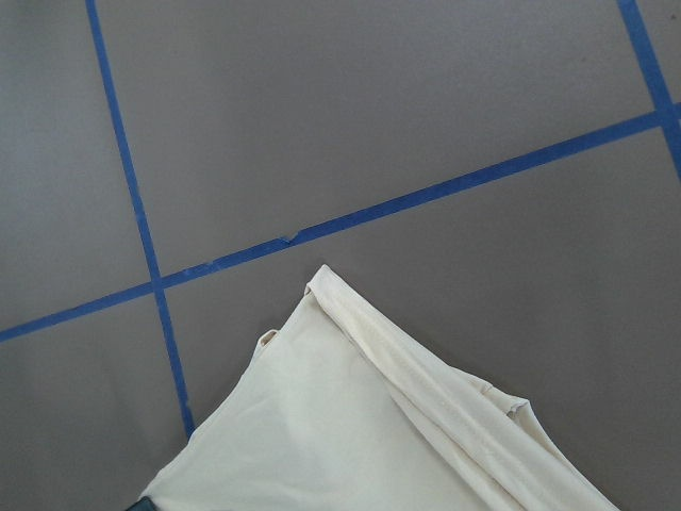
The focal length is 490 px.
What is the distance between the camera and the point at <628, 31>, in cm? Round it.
31 cm
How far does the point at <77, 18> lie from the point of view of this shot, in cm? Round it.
46 cm
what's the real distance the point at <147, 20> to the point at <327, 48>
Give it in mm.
176 mm
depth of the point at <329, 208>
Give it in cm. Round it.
37 cm
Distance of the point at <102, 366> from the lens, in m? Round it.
0.43 m
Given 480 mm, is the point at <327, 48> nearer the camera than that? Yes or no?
yes
